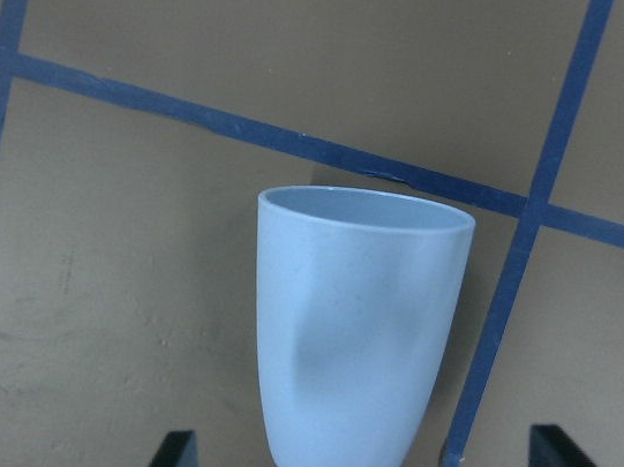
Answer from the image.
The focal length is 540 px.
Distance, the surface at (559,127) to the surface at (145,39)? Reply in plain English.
Just about 17.8 cm.
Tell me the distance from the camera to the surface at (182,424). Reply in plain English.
24.8 cm, roughly.
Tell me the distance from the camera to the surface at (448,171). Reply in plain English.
23.2 cm from the camera.
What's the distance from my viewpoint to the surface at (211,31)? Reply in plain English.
22.4 cm, roughly.
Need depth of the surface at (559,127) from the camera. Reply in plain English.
The surface at (559,127) sits about 22.9 cm away.
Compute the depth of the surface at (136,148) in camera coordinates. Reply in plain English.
It's roughly 23.0 cm from the lens.
